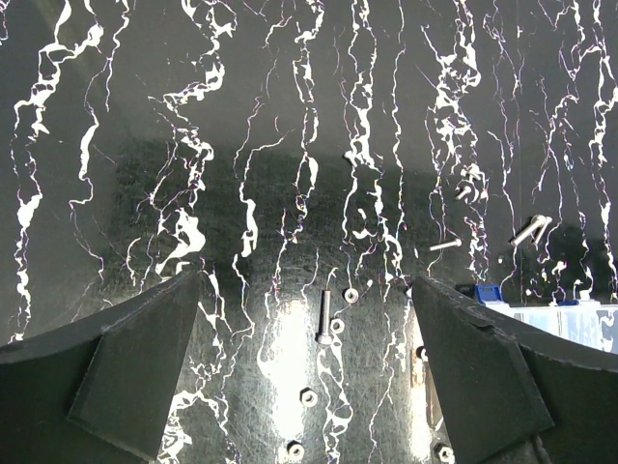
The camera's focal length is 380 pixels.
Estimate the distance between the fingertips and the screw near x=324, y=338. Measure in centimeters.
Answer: 20.4
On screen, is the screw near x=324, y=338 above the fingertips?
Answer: no
